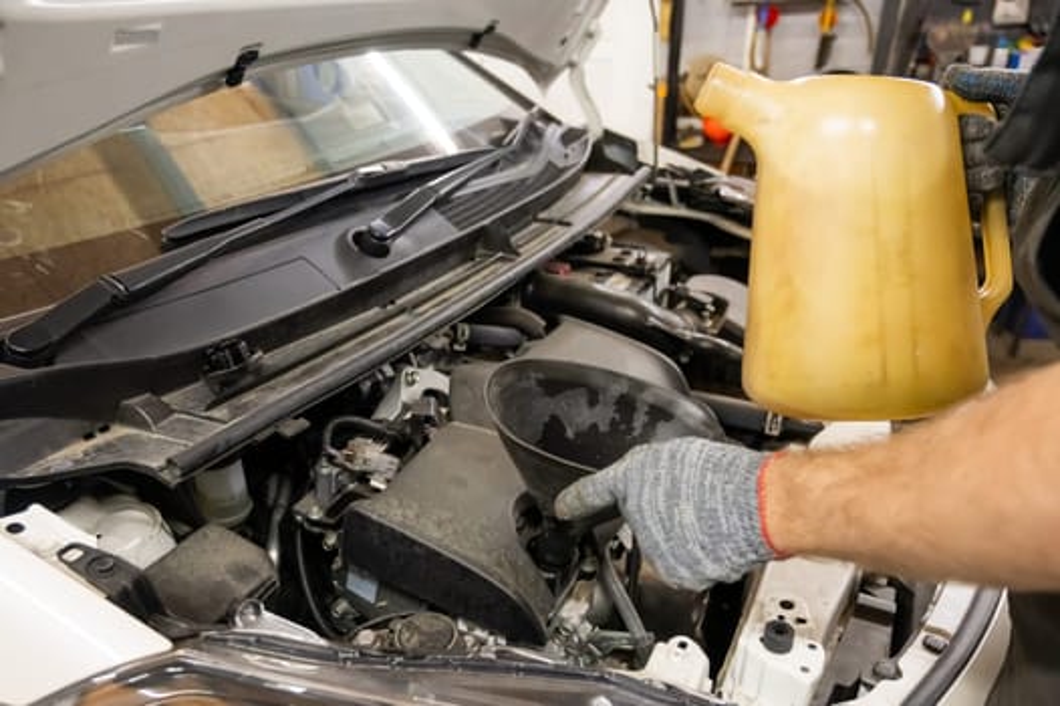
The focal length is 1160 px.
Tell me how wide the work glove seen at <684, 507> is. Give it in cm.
10.8 cm
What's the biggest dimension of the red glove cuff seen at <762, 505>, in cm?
7.2 cm
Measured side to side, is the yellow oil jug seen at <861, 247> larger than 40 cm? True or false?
False
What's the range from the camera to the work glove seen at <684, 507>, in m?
0.852 m
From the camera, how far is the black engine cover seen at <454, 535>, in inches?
38.9 in
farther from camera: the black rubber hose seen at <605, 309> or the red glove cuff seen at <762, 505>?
The black rubber hose
